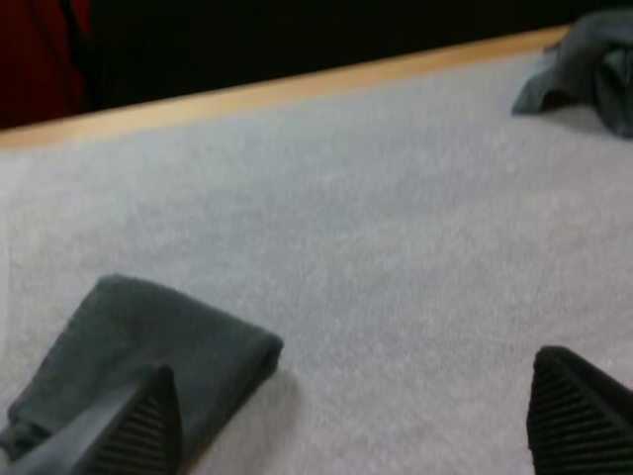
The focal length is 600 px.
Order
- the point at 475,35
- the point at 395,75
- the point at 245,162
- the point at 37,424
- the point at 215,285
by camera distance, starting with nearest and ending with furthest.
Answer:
the point at 37,424 < the point at 215,285 < the point at 245,162 < the point at 395,75 < the point at 475,35

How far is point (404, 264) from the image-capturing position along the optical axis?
507 mm

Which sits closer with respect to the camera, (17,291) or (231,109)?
(17,291)

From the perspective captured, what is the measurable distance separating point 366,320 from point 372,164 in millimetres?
206

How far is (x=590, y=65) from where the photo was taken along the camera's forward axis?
62.3 centimetres

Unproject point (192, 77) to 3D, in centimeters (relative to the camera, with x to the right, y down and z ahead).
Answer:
(-24.4, -30.3, 107.2)

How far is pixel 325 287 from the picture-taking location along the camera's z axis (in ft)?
1.622

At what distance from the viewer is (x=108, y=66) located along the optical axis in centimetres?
107.5

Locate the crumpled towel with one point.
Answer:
(588, 64)

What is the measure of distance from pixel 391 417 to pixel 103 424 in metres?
0.343

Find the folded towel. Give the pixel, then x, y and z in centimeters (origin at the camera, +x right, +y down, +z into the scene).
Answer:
[149, 346], at (-11.9, 6.5, 39.9)

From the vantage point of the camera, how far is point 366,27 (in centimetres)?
103.0

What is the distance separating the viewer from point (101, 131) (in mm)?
705

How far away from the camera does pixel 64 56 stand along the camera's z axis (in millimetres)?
1049

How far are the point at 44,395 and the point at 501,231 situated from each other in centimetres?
37.8

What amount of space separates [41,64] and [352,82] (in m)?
0.583

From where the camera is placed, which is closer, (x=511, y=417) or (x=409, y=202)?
(x=511, y=417)

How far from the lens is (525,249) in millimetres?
509

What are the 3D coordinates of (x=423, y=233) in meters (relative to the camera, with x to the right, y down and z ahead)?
(0.083, -0.014, 0.534)
